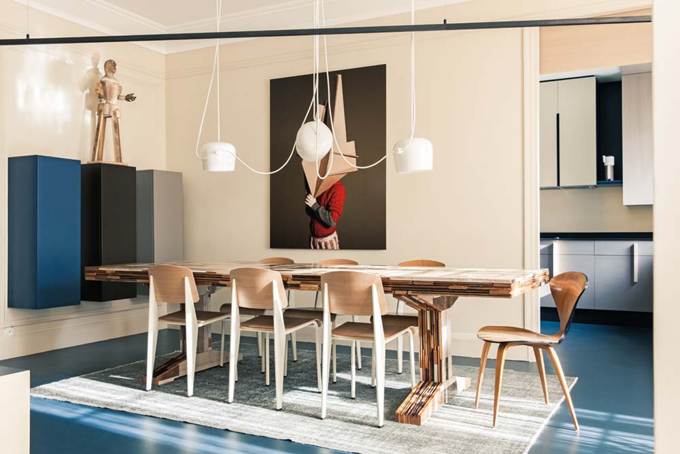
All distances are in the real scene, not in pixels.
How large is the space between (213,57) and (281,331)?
4.11 meters

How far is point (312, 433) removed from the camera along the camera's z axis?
3.21 m

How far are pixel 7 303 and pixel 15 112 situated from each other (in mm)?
1675

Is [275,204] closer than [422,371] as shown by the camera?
No

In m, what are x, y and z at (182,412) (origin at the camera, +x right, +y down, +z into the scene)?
(-0.93, 1.10, 3.60)

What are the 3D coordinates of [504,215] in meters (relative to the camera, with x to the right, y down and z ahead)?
(1.40, -0.10, 5.21)

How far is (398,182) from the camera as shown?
18.6ft

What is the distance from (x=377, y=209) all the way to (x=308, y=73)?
159 centimetres

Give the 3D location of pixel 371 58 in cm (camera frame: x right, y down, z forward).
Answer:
(30, -160, 581)

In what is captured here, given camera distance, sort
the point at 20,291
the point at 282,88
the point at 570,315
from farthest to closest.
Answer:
1. the point at 282,88
2. the point at 20,291
3. the point at 570,315

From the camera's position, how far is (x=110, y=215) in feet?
19.1

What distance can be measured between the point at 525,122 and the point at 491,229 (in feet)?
3.10

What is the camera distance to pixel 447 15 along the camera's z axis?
5.46m

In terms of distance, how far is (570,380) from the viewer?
435cm

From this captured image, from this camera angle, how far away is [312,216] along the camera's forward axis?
610 cm

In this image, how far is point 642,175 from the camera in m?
6.87

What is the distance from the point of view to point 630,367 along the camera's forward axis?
4.71 meters

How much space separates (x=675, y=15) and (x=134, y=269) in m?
4.16

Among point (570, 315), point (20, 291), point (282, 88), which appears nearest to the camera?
point (570, 315)

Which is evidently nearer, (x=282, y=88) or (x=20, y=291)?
(x=20, y=291)

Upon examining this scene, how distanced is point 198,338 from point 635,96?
213 inches

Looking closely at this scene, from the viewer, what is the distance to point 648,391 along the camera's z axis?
402cm

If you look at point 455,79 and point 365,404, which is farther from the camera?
point 455,79
